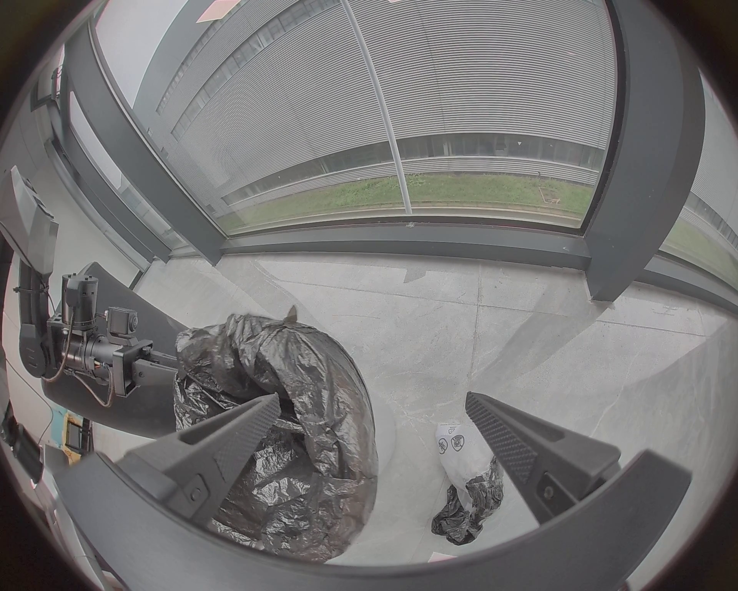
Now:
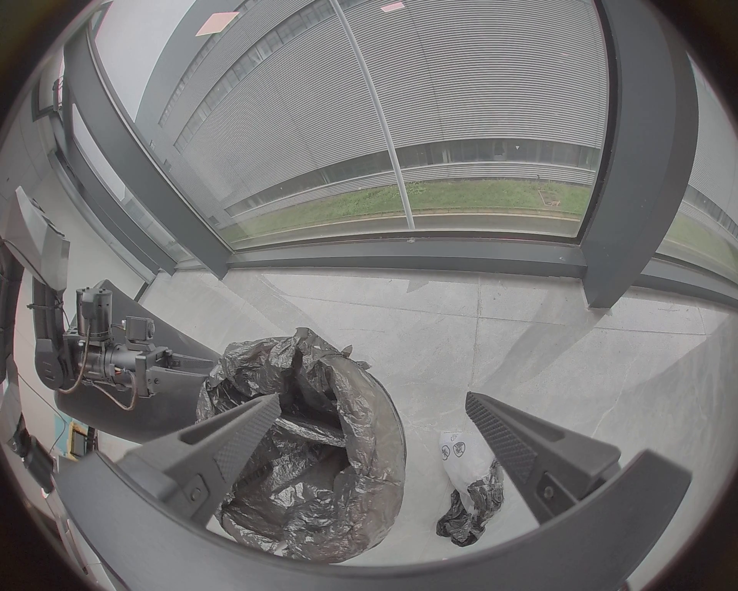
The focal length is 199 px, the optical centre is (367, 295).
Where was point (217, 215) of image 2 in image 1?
[214, 204]
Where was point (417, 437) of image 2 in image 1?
[412, 429]
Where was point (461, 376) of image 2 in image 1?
[460, 366]
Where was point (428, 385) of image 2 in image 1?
[425, 375]
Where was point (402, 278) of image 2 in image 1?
[400, 264]
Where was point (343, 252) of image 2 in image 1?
[339, 236]
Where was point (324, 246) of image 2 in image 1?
[320, 230]
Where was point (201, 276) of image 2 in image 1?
[195, 262]
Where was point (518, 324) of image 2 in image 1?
[520, 313]
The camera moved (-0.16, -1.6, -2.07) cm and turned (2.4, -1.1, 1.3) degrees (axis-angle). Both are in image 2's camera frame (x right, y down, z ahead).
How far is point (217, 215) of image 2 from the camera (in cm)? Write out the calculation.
Match in image 1: (214, 204)
Lens distortion: too large to triangulate
Estimated depth ≈ 72.6 cm
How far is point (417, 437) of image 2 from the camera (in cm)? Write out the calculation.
Match in image 1: (412, 429)
Lens distortion: too large to triangulate
Estimated depth ≈ 30.2 cm
